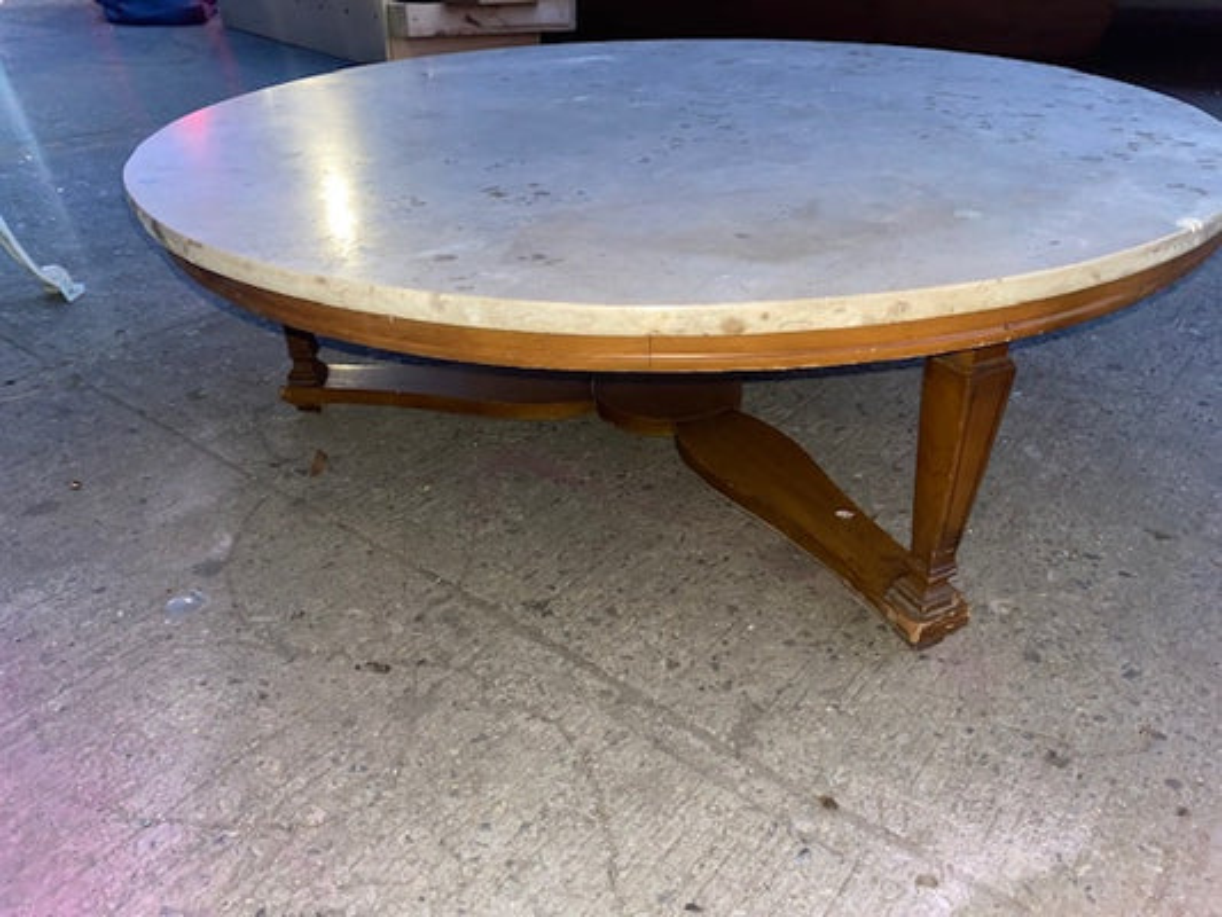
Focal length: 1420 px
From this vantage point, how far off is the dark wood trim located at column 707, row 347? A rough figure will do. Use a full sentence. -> From where the picture was taken, the dark wood trim located at column 707, row 347 is about 126 centimeters away.
